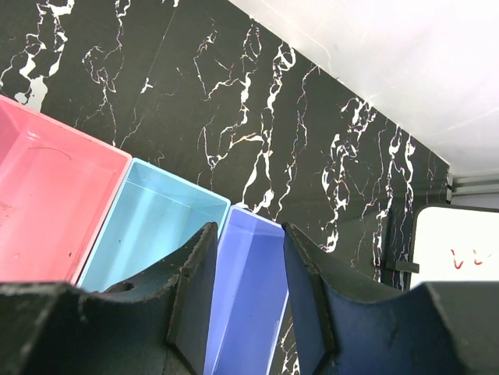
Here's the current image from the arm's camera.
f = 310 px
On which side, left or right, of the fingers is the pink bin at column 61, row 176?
Left.
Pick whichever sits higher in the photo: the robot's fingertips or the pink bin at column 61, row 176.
The pink bin at column 61, row 176.
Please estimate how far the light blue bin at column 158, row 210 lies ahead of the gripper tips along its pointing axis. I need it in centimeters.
Roughly 7.5 cm.
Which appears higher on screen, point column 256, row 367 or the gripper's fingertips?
The gripper's fingertips.
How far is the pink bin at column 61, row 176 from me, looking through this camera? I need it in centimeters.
Roughly 22.5 cm.
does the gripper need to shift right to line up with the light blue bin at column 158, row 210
No.
